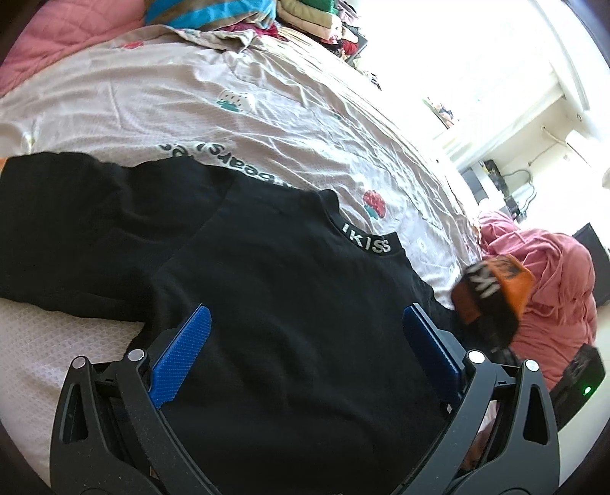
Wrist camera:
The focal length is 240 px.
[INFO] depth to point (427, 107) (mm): 2116
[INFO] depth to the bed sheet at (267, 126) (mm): 307
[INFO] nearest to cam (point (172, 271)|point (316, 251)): point (172, 271)
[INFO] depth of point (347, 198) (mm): 350
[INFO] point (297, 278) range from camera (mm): 217
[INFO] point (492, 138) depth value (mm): 1974
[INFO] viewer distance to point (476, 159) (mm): 2269
